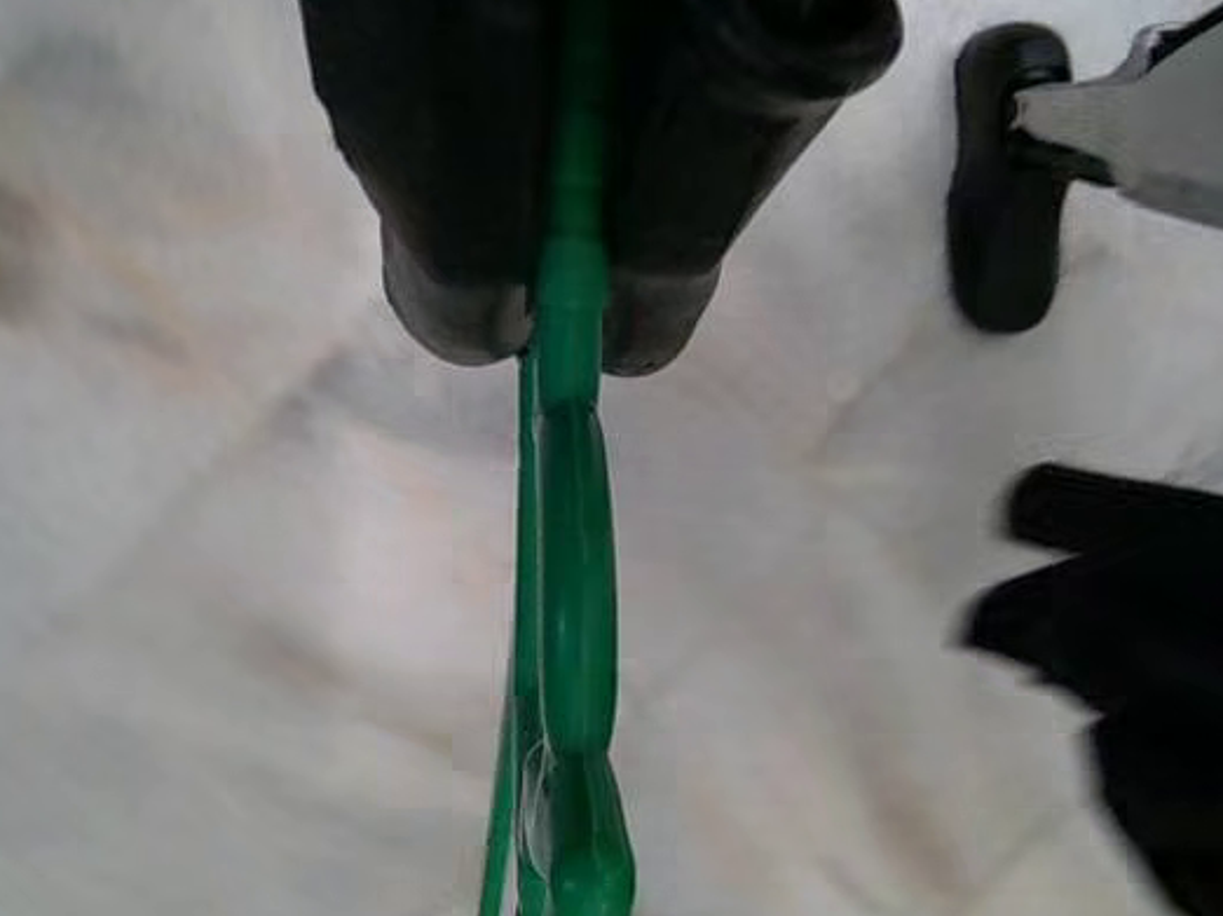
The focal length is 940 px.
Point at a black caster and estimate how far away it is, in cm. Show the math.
Pixel: (1003, 197)
Edge pixels: (998, 331), (1018, 24)
Span in the image = √((1018 - 998)² + (331 - 24)²) = 308 px
Physical span ≈ 18.9 cm
Distance from the camera = focal length · physical span / span in the image = 940 · 18.9 / 308 = 57.7 cm
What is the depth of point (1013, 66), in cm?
56.5
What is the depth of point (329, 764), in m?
0.625
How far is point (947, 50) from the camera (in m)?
0.593
